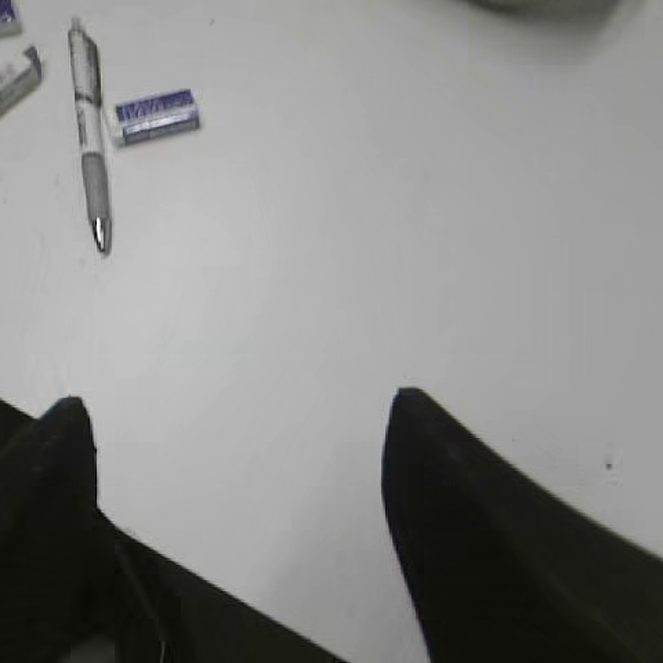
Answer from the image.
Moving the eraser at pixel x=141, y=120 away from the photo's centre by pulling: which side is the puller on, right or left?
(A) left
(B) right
A

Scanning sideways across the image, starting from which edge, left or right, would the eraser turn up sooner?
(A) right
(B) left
B

